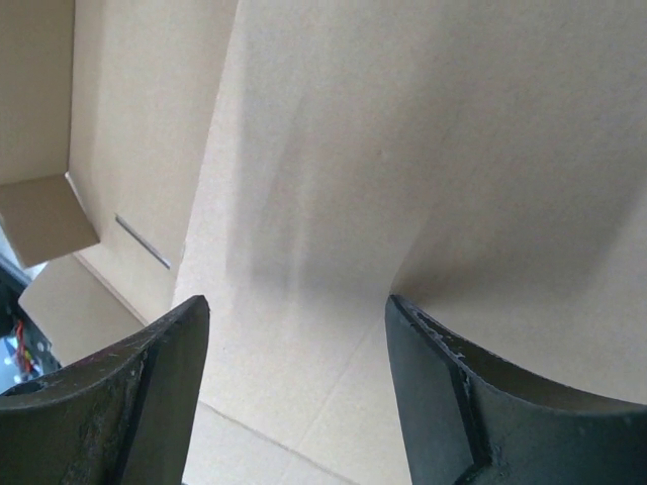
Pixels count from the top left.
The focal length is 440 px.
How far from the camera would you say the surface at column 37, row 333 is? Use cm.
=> Around 42.8 centimetres.
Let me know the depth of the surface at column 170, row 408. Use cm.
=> Looks like 10.3 centimetres.
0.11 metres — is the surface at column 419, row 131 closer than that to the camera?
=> no
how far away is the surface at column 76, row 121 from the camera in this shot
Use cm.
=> I'd estimate 30.0 centimetres.
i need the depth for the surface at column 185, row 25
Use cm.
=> The camera is 21.8 centimetres from the surface at column 185, row 25.
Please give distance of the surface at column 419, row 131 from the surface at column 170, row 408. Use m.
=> Roughly 0.110 metres.
